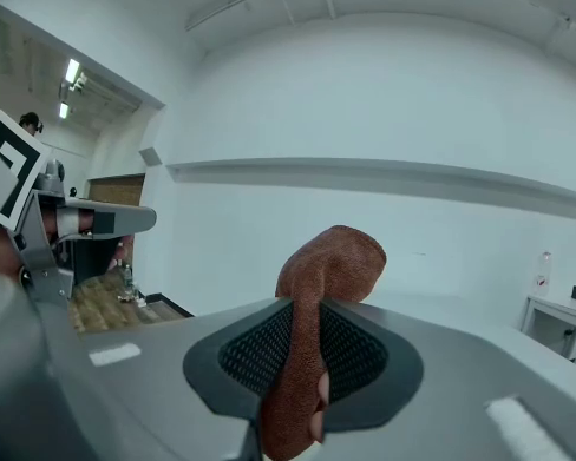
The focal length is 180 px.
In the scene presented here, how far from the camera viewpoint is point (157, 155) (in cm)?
144.5

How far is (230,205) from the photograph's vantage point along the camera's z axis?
1.336 metres

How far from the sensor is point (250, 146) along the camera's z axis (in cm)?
112.3

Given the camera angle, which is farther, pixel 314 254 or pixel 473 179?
pixel 473 179

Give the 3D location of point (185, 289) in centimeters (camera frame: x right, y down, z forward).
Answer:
(-92.1, 53.8, 150.6)

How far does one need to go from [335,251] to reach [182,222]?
1764 mm

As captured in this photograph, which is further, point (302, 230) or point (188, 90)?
point (188, 90)

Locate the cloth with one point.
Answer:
[315,317]

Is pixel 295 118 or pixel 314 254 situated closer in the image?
pixel 314 254

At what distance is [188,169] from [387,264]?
1.830 meters

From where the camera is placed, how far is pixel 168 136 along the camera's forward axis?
4.838ft

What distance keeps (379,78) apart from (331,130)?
504mm

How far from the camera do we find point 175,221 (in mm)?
1612

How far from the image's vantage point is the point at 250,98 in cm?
116.8

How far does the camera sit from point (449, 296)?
73.9 centimetres

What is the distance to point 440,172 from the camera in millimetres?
737

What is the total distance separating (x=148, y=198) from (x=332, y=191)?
1752 mm

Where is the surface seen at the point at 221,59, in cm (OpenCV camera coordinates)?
(-80.4, -183.3, 141.2)
